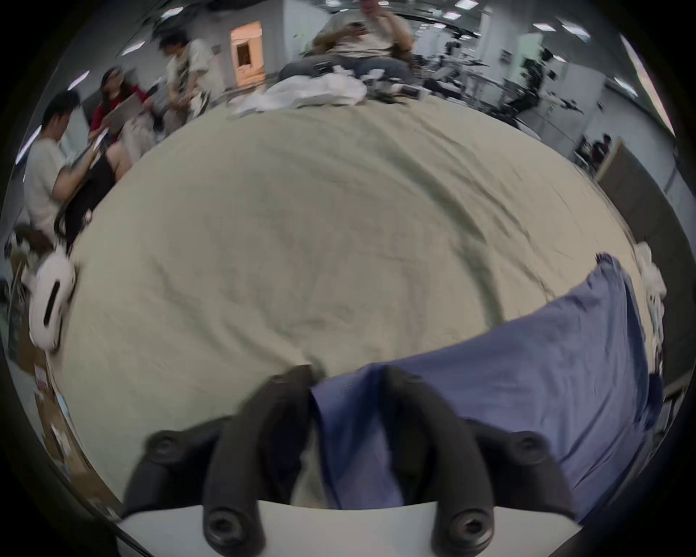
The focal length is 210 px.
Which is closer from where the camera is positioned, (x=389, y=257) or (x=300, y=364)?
(x=300, y=364)

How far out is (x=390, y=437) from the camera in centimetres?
8.0

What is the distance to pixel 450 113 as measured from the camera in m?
0.400

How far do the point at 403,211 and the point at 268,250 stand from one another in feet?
0.388

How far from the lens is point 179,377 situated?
0.099 meters

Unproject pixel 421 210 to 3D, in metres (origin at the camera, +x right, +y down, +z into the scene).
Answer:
(0.066, -0.063, 0.173)

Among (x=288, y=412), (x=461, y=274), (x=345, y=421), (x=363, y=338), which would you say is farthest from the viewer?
(x=461, y=274)

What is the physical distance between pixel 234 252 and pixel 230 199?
7.8 cm

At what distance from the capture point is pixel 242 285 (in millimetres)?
134

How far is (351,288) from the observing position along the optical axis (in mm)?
134

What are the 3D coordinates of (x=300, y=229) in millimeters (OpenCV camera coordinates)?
(-38, -40, 159)

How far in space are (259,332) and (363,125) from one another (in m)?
0.337

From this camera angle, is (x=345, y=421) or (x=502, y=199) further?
(x=502, y=199)

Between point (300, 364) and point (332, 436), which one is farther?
point (300, 364)

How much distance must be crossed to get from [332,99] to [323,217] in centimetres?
38.6

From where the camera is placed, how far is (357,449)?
0.087 m

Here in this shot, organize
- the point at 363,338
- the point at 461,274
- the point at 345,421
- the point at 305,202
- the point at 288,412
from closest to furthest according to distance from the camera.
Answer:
the point at 288,412 → the point at 345,421 → the point at 363,338 → the point at 461,274 → the point at 305,202

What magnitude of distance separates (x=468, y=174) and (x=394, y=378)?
0.256 m

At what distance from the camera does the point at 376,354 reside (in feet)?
0.371

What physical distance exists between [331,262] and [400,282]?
0.164 ft

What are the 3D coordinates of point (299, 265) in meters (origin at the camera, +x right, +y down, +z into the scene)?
(-0.034, -0.009, 0.142)

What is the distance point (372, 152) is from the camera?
224 mm

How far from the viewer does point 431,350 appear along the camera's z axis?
4.47 inches
